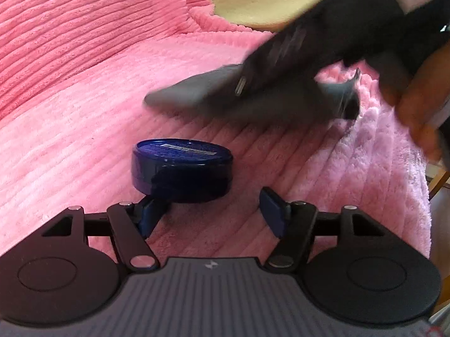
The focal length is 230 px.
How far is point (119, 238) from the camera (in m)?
0.07
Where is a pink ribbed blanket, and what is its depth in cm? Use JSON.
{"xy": [76, 24], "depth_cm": 32.1}
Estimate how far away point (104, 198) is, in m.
0.16
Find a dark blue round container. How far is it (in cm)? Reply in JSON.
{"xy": [174, 170], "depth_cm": 11.5}
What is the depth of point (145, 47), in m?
0.45
